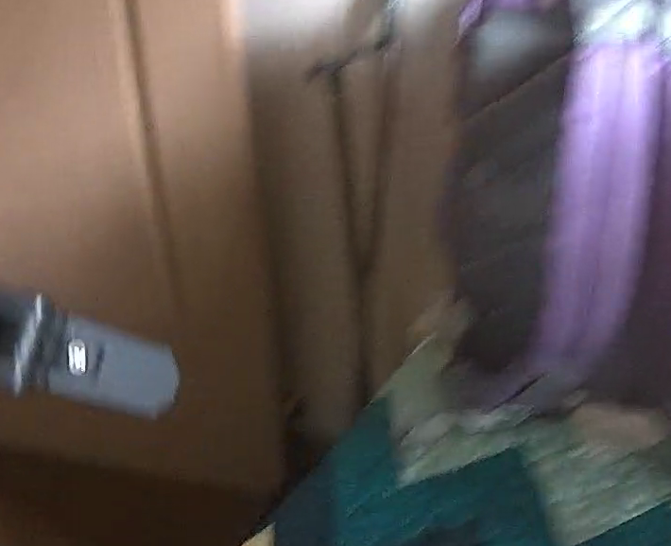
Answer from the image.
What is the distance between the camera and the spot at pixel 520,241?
About 59.2 centimetres from the camera.

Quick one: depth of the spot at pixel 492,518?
Maybe 53.3 centimetres.

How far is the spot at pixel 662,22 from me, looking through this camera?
About 45.5 centimetres.

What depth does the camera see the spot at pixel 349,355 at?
97.5 centimetres.

